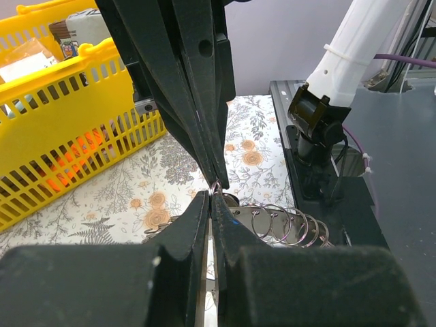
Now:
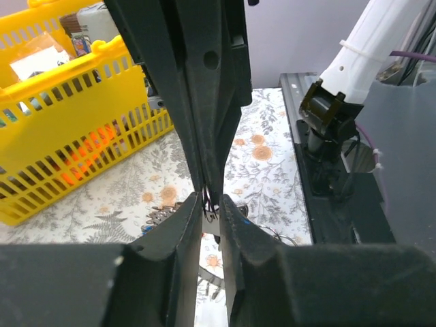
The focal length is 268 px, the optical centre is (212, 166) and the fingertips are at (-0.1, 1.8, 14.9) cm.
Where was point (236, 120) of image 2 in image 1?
[225, 113]
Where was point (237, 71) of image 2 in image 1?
[222, 65]
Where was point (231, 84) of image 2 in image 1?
[219, 77]
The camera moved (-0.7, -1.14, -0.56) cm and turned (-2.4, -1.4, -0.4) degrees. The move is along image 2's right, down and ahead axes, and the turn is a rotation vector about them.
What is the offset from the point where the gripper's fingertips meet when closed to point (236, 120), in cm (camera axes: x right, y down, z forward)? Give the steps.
Match in image 1: (225, 113)
Lens distortion: small
Corrected for the turn = (225, 113) rotated by (2.4, 1.4, 0.4) degrees = (232, 101)
Disparity in y = 101 - 120 = -19 px
Pixels from centre = 101 - 166 = -65 px
Depth = (focal length · move down - pixels from centre · move ahead) / disparity = (268 · (-1.14) - (-65) · (-0.56)) / (-19) = (-305.52 - 36.4) / (-19) = -341.92 / (-19) = 18.0 cm
Right of the camera = (x - centre x) · depth / focal length = (236 - 212) · 18.0 / 268 = 1.6 cm
Down from the camera = (y - centre y) · depth / focal length = (120 - 166) · 18.0 / 268 = -3.1 cm
From the fingertips = (right, down, depth) - fingertips = (1.6, -3.1, 18.0) - (-0.1, 1.8, 14.9) = (1.7, -4.9, 3.1) cm
Between the fingers? no
